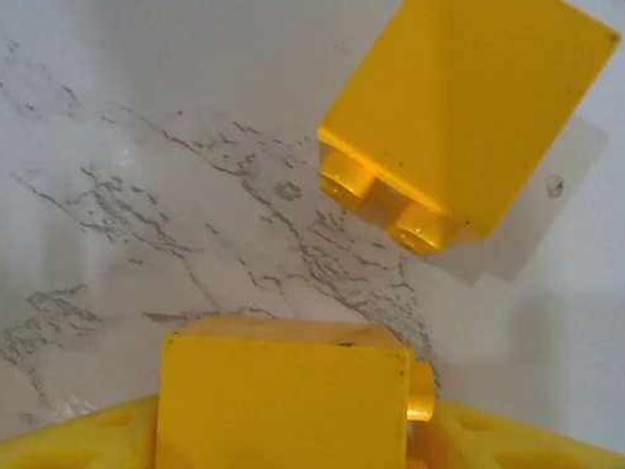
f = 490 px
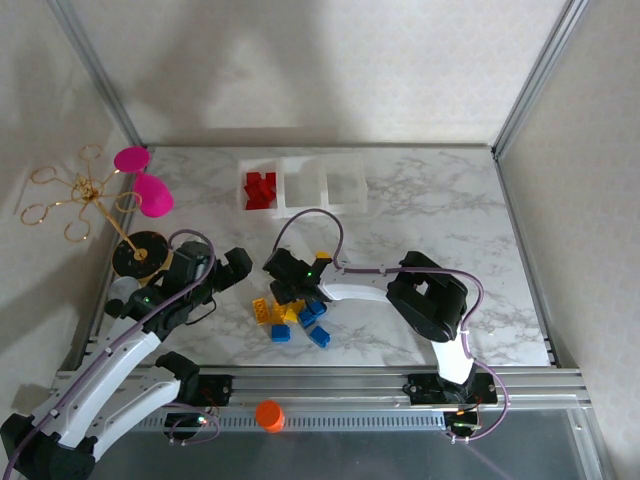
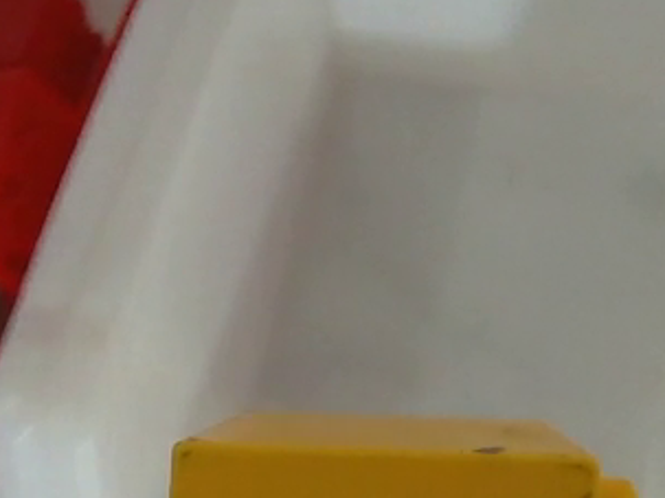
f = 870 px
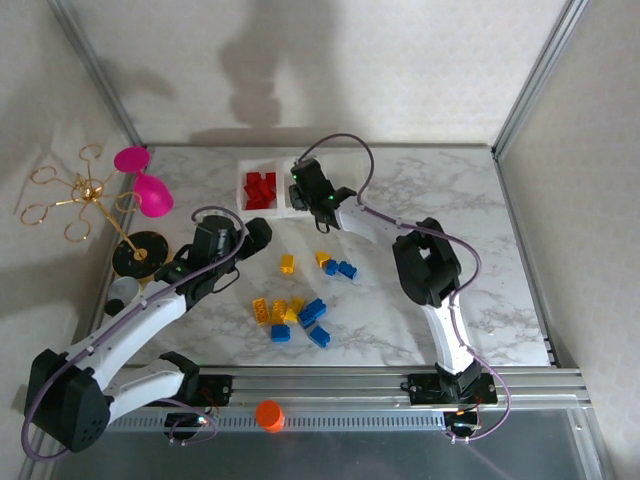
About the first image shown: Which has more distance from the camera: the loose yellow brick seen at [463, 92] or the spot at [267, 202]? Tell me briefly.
Looks like the spot at [267, 202].

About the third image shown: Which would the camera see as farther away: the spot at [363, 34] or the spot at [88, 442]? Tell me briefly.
The spot at [363, 34] is further.

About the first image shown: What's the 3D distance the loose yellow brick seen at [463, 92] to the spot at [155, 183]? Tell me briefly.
Best guess: 6.8 centimetres.

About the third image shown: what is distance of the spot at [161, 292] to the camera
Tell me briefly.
Roughly 15.5 centimetres.

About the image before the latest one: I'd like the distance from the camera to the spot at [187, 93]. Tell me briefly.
I'd estimate 16.3 centimetres.

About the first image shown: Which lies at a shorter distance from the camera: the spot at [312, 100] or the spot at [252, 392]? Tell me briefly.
the spot at [252, 392]

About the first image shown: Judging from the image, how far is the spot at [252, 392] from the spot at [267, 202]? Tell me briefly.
The distance is about 4.5 centimetres.

